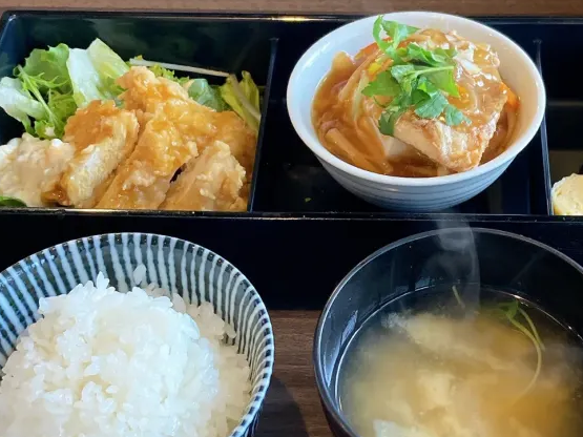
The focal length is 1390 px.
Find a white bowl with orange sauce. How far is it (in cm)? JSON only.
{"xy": [405, 185], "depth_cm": 50.4}
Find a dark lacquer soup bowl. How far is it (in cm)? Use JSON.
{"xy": [499, 277], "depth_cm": 48.6}
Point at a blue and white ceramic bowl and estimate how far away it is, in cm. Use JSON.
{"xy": [18, 310], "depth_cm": 47.7}
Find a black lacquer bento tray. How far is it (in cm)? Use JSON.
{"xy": [519, 202], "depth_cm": 55.3}
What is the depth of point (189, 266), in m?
0.487
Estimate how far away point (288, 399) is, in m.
0.499
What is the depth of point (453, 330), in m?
0.488
